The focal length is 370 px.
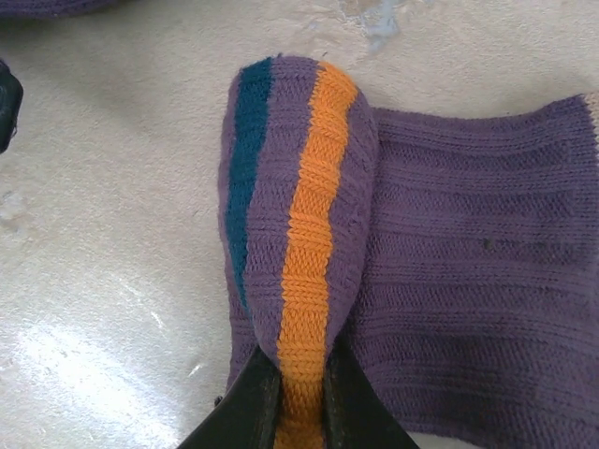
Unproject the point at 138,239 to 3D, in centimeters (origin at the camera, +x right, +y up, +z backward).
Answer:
(-4.7, -0.5, -10.9)

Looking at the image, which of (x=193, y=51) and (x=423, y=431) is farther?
(x=193, y=51)

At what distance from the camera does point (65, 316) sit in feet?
0.346

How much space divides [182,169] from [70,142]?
0.036 metres

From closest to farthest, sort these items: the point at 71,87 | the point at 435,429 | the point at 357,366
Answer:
1. the point at 357,366
2. the point at 435,429
3. the point at 71,87

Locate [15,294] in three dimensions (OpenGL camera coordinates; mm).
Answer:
(-82, -21, -106)

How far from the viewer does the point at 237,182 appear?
7.8 centimetres

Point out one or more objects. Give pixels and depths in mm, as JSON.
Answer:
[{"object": "rolled sock", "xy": [299, 168], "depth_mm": 76}]

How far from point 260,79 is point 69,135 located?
0.071 metres

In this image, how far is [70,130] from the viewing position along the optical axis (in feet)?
0.374

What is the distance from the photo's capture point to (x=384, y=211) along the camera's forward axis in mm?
102

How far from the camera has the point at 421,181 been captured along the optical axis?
4.09 inches

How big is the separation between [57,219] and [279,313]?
0.266ft

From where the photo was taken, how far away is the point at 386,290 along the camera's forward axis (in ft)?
0.324

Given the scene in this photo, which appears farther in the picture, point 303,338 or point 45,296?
point 45,296

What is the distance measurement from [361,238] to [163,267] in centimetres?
6.0

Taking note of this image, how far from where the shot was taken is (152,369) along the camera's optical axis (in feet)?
0.341

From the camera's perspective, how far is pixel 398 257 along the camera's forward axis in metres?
0.100
